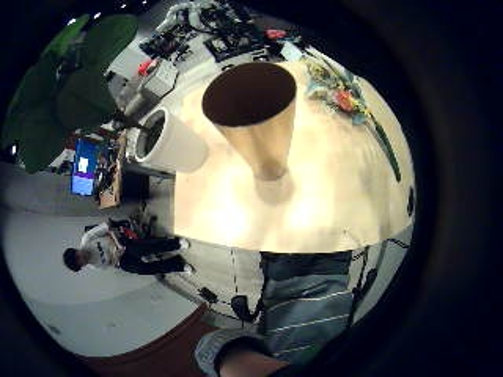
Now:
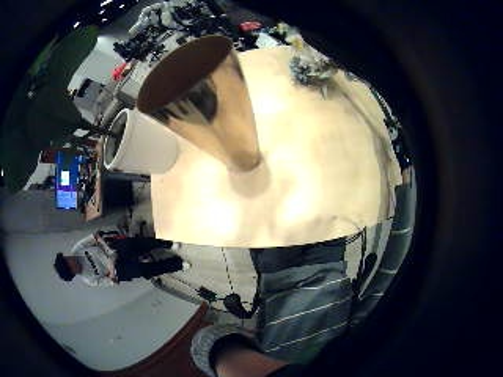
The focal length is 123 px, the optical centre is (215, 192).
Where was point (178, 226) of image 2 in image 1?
[196, 225]
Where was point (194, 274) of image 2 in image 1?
[198, 273]
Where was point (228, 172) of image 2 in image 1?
[254, 178]
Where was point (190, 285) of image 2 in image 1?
[193, 284]
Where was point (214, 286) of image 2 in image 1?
[217, 288]
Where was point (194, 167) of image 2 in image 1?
[221, 170]
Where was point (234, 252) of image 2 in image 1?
[244, 257]
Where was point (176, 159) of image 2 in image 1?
[204, 161]
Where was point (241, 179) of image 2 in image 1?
[266, 187]
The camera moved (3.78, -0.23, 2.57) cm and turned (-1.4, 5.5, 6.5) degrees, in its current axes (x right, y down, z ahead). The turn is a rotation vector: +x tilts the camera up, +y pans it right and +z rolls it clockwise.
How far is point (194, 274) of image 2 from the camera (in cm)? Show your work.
Match in image 1: (198, 273)
Lens distortion: too large to triangulate
Estimated depth ~ 117.6 cm
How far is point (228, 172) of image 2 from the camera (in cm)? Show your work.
Match in image 1: (254, 178)
Lens distortion: small
Corrected for the turn = (254, 178) rotated by (1.4, -5.5, -6.5) degrees = (240, 172)
Parallax in x = 240 - 228 = 12 px
Pixels from centre = 240 - 215 = 25 px
Depth = (focal length * move right - pixels from centre * move ahead) / parallax = (123 * 3.78 - 25 * 2.57) / 12 = (464.94 - 64.25) / 12 = 400.69 / 12 = 33.4 cm
